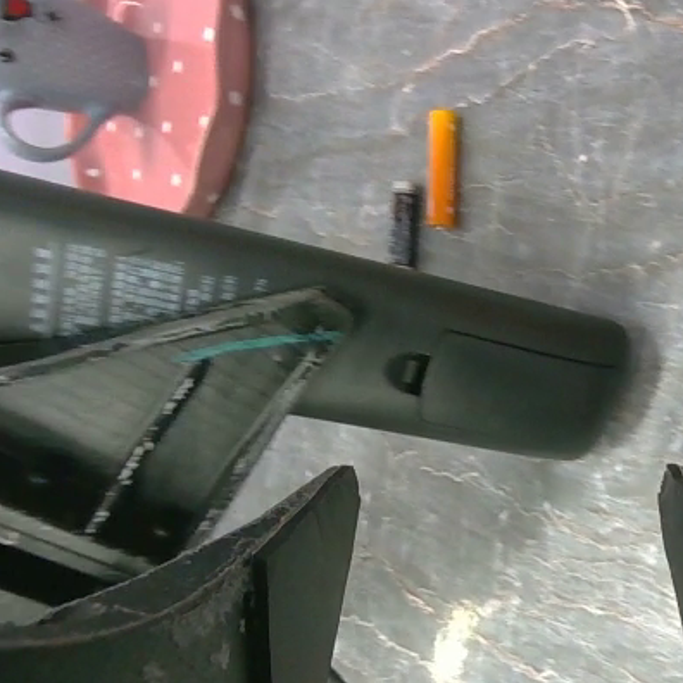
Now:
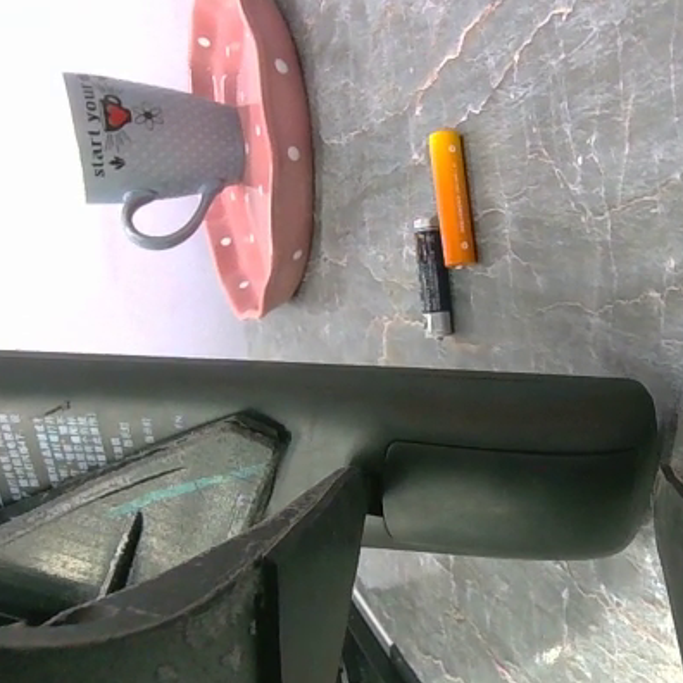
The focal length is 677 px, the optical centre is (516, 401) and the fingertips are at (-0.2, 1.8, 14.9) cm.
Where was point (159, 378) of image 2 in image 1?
[253, 244]
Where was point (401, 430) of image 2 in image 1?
[454, 324]
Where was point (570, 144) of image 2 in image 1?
[574, 143]
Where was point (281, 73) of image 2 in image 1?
[237, 18]
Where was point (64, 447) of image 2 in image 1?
[139, 290]
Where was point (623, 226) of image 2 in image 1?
[615, 213]
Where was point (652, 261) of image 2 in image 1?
[639, 241]
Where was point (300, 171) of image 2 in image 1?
[237, 117]
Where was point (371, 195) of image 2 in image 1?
[328, 155]
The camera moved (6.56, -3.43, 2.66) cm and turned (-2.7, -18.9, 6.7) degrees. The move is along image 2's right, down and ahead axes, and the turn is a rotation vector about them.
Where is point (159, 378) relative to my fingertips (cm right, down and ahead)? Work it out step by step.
Same point in image 1: (253, 244)
Lens distortion: small
With the camera's turn undone = (253, 244) rotated by (2.7, 18.9, -6.7) degrees = (470, 240)
Shift in x = 470 - 159 = 311 px
Pixels from centre = 470 - 516 = -46 px
Depth = (focal length * move right - pixels from centre * move ahead) / shift = (677 * 6.56 - (-46) * 2.66) / 311 = (4441.12 - (-122.36)) / 311 = 4563.48 / 311 = 14.7 cm
Right of the camera = (x - centre x) * depth / focal length = (159 - 516) * 14.7 / 677 = -7.8 cm
Down from the camera = (y - centre y) * depth / focal length = (378 - 401) * 14.7 / 677 = -0.5 cm
From the fingertips = (right, down, depth) - fingertips = (-7.8, -0.5, 14.7) - (-0.2, 1.8, 14.9) = (-7.6, -2.3, -0.2) cm
Would closing now pinch that exact spot? no
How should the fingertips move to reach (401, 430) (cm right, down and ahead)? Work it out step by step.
Same point in image 1: (454, 324)
Lens distortion: small
With the camera's turn undone = (454, 324) rotated by (2.7, 18.9, -6.7) degrees = (670, 284)
Shift in x = 670 - 401 = 269 px
Pixels from centre = 670 - 516 = 154 px
Depth = (focal length * move right - pixels from centre * move ahead) / shift = (677 * 6.56 - 154 * 2.66) / 269 = (4441.12 - 409.64) / 269 = 4031.48 / 269 = 15.0 cm
Right of the camera = (x - centre x) * depth / focal length = (401 - 516) * 15.0 / 677 = -2.5 cm
Down from the camera = (y - centre y) * depth / focal length = (430 - 401) * 15.0 / 677 = 0.6 cm
From the fingertips = (right, down, depth) - fingertips = (-2.5, 0.6, 15.0) - (-0.2, 1.8, 14.9) = (-2.3, -1.2, 0.1) cm
Would closing now pinch that exact spot? maybe
